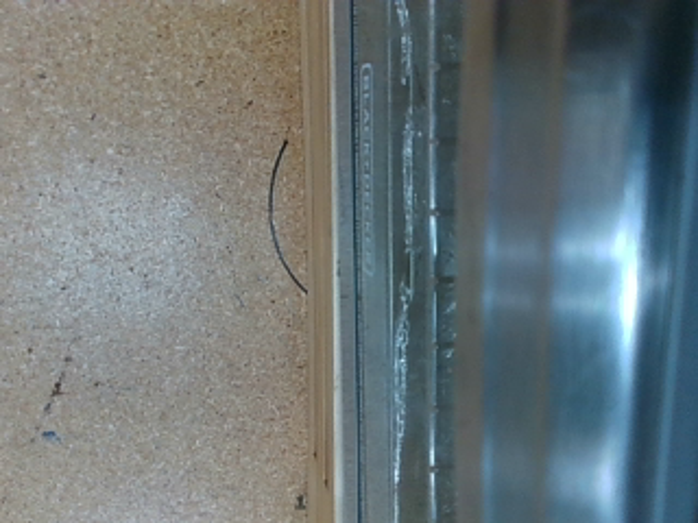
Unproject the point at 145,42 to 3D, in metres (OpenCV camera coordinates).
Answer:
(-0.086, -0.087, 0.270)

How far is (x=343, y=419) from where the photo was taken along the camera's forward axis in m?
0.244

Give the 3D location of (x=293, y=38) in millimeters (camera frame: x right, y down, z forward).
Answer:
(-28, -93, 284)

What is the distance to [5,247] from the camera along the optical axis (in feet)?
0.899

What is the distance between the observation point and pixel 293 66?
287 millimetres

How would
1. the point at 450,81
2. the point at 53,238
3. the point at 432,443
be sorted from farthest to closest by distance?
the point at 53,238
the point at 432,443
the point at 450,81

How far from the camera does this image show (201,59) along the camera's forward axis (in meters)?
0.277

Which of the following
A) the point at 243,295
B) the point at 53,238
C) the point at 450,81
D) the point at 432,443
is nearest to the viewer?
the point at 450,81

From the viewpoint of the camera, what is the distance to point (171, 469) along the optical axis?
1.018 feet

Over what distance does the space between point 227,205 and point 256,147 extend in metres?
0.028

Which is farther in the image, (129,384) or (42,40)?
(129,384)

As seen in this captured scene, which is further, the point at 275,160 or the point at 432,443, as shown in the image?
the point at 275,160

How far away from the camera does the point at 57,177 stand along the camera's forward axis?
273mm

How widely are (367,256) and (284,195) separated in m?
0.082

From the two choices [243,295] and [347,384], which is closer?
[347,384]

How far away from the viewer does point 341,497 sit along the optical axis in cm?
25.1

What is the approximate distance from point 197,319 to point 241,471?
0.079 metres

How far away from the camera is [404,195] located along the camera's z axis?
227 mm

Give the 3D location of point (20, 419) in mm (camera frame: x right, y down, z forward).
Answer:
(-146, 69, 289)

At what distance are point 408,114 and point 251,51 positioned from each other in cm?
9.3

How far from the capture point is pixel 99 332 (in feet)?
0.951

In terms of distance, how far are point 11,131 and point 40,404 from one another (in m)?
0.116

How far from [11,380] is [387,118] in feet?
0.642
